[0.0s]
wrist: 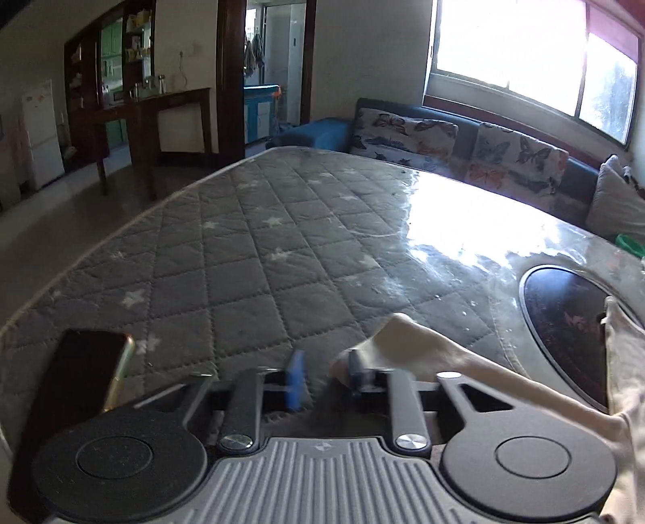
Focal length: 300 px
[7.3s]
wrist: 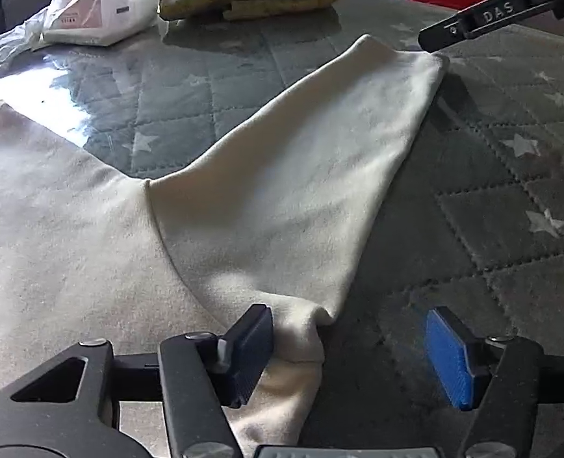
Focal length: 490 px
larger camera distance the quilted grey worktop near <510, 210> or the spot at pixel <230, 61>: the spot at pixel <230, 61>
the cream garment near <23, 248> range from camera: 22 cm
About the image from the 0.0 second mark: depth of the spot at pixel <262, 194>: 40 cm
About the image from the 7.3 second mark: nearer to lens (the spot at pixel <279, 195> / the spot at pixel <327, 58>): the spot at pixel <279, 195>
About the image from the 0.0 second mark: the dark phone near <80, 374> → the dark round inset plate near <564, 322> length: 43 cm
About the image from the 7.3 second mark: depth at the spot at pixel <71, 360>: 9 cm
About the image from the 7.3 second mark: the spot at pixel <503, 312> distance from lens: 18 cm
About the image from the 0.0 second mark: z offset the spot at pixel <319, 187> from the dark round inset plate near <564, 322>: 19 cm
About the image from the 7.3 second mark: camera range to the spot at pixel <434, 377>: 16 cm
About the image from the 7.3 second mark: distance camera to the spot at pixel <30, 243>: 22 cm
